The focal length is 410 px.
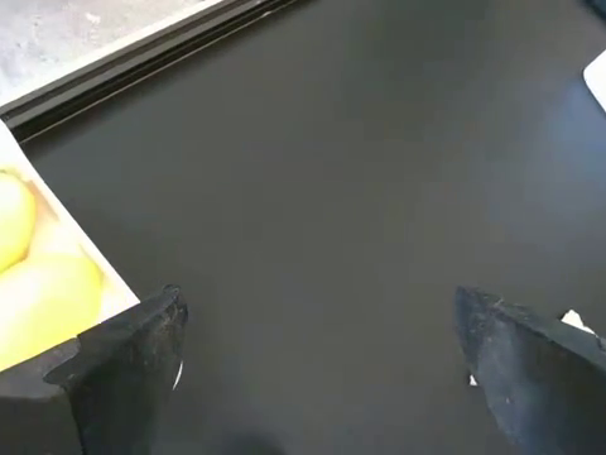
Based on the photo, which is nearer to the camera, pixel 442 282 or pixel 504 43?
pixel 442 282

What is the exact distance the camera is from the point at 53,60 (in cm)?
120.7

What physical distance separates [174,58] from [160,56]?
0.013 meters

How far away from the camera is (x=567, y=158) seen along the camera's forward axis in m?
0.461

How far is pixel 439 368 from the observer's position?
1.093ft

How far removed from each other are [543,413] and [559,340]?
0.047ft

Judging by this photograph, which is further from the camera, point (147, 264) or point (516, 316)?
point (147, 264)

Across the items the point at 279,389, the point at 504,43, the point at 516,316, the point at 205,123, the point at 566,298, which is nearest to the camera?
the point at 516,316

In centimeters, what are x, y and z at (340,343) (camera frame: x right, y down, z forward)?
(2.8, 8.9, 31.7)

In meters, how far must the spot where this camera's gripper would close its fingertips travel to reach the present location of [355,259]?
0.236

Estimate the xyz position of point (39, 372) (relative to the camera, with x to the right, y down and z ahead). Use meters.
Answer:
(-0.041, 0.022, 0.061)

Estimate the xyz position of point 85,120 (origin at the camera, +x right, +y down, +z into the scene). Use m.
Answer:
(-0.173, -0.084, 0.315)

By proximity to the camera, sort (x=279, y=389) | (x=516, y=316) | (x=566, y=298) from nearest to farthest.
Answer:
1. (x=516, y=316)
2. (x=279, y=389)
3. (x=566, y=298)

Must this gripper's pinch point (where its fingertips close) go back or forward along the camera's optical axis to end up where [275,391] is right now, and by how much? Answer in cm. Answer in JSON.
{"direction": "forward", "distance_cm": 18.3}

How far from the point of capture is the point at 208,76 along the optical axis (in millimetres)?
359

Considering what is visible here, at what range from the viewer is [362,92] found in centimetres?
40.3

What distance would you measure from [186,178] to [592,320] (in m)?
0.396

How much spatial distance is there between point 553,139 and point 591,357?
47.4 cm

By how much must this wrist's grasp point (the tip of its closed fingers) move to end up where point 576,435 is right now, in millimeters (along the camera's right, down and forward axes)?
(40, 14, -41)

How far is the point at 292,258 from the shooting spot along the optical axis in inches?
12.91

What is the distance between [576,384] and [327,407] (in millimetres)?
255

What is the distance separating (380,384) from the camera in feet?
1.034

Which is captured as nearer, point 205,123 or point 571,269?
point 205,123

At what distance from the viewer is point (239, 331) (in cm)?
29.8

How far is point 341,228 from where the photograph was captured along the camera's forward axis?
34.9 centimetres

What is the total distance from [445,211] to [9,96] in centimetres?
36.8

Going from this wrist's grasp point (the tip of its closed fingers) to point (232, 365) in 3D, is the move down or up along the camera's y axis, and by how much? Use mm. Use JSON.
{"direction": "down", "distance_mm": 79}
